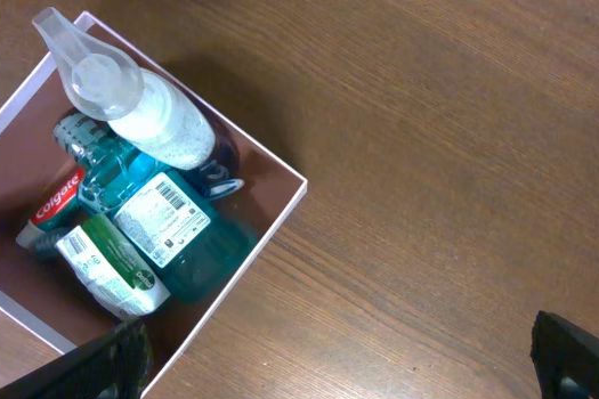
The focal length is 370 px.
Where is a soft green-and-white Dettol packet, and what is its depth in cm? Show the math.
Position in the image: (118, 277)
Endpoints: (77, 227), (146, 313)
Size in the image = √((146 - 77)² + (313 - 227)²) = 110 px
Real size ≈ 8.3 cm
Depth = focal length × real size / size in the image = 370 × 8.3 / 110 = 27.9 cm
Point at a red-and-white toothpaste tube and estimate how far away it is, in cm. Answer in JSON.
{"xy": [51, 216], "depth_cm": 31.0}
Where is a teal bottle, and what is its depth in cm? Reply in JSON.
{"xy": [194, 245], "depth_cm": 30.1}
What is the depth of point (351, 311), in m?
0.34
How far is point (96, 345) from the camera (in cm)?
7.6
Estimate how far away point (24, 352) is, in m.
0.33
